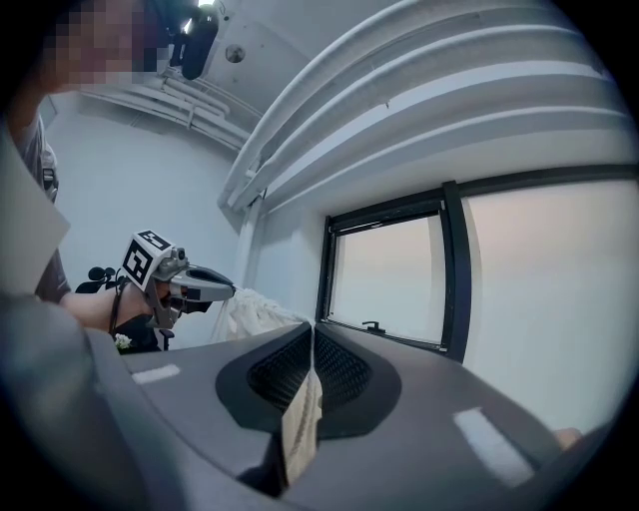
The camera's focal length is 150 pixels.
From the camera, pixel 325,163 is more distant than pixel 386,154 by 282 mm.
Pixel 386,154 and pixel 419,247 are 556 mm apart.
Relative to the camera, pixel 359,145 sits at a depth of 789 mm.
